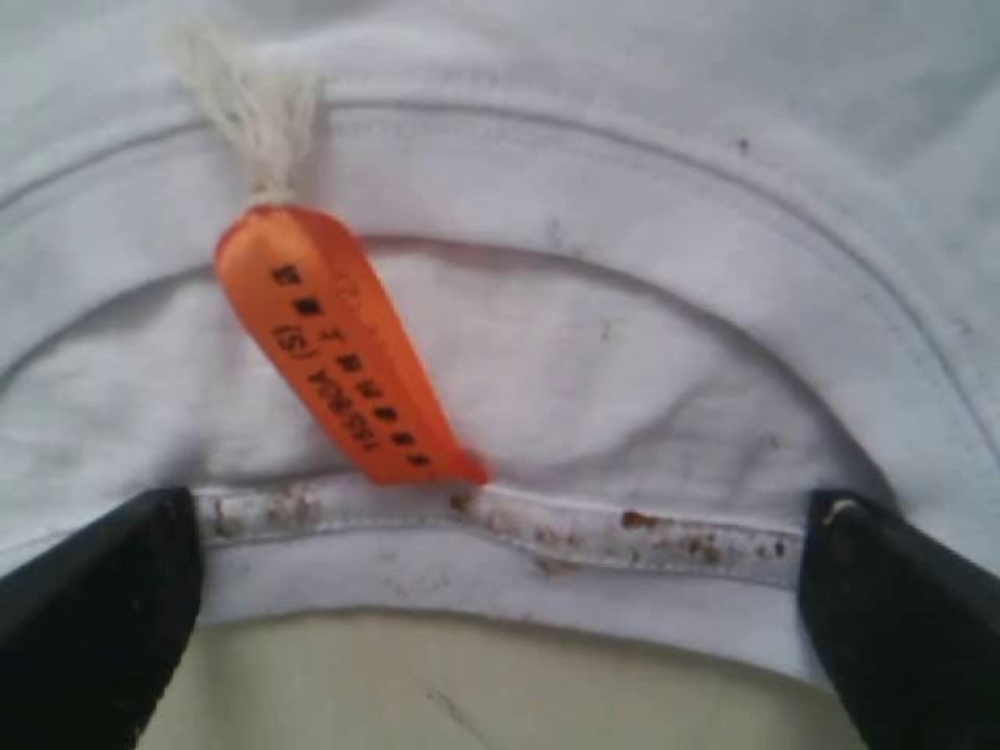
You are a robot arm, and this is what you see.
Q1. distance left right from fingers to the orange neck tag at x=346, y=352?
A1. Left: 2.1 cm

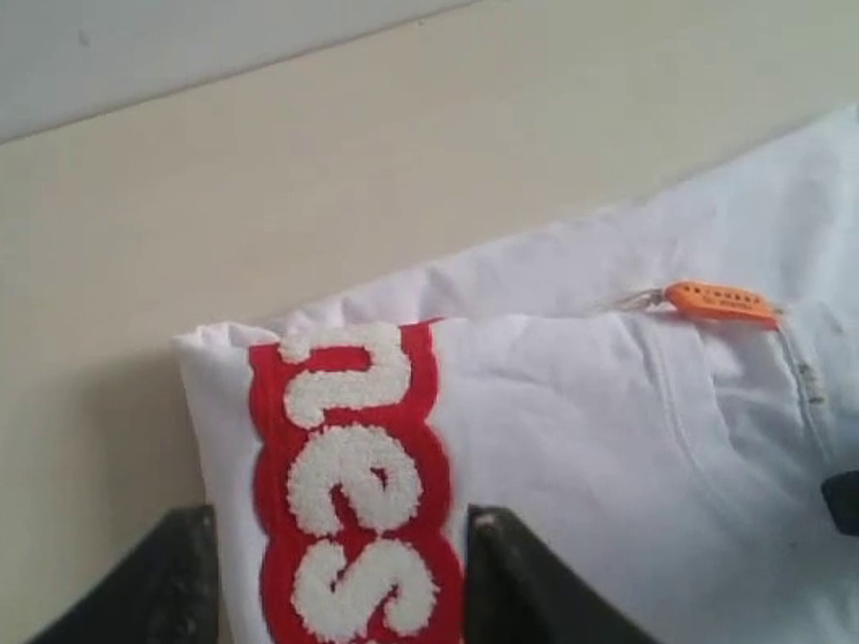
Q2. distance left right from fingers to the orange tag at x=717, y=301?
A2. Right: 14.9 cm

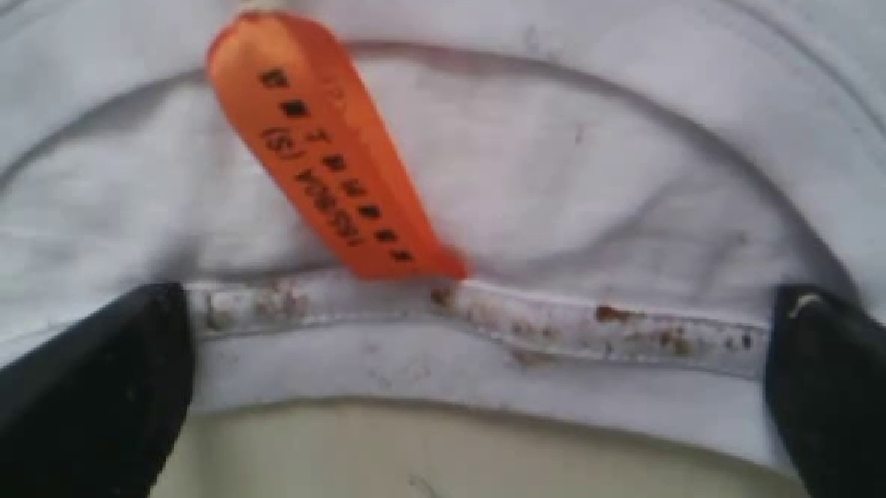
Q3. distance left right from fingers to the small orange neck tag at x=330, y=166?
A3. Left: 2.2 cm

